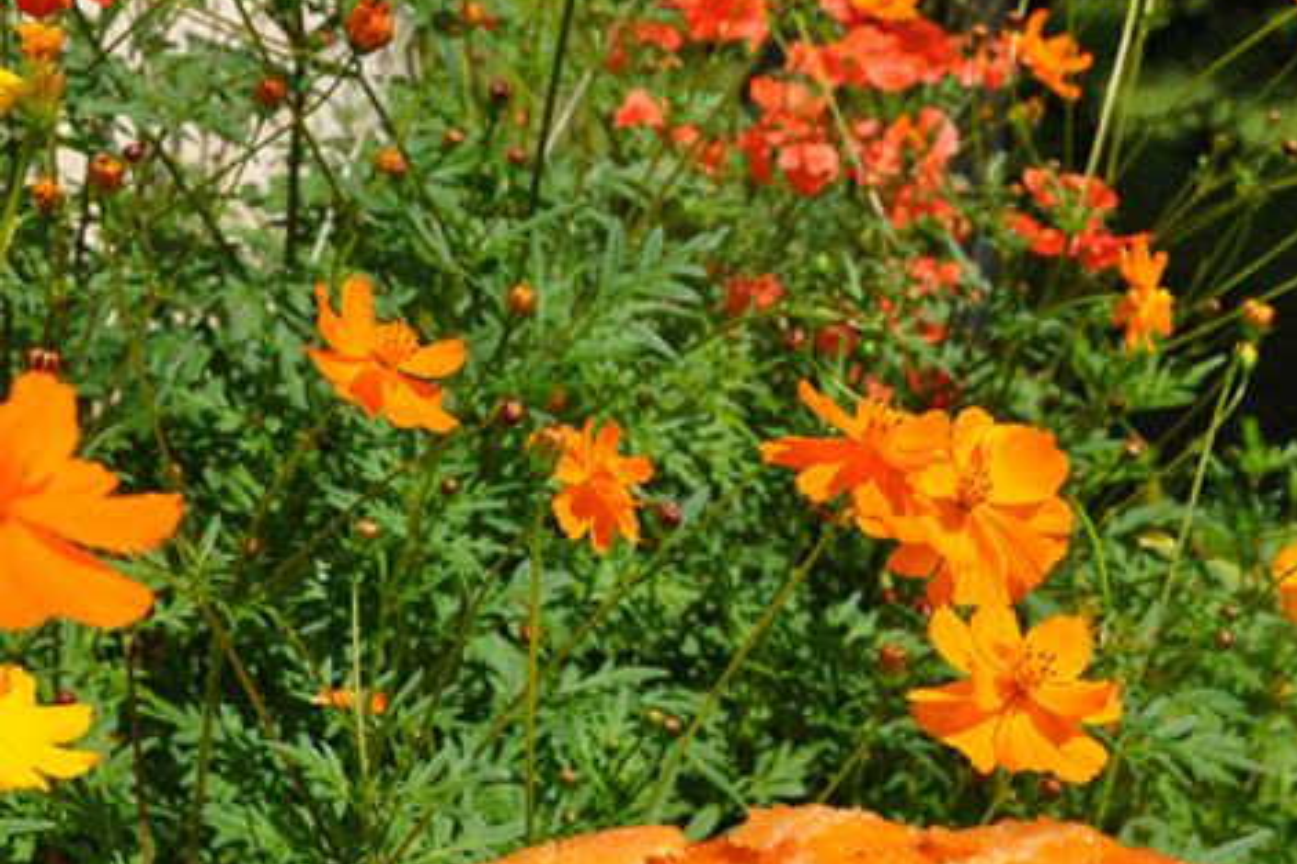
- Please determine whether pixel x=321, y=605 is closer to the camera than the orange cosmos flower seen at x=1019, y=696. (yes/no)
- no
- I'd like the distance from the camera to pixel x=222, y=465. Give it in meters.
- 0.852 meters
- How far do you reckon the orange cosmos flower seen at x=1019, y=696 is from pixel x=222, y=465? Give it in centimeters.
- 29.5 centimeters
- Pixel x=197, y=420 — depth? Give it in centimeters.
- 83.5 centimeters
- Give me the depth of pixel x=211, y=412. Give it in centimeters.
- 84.4 centimeters
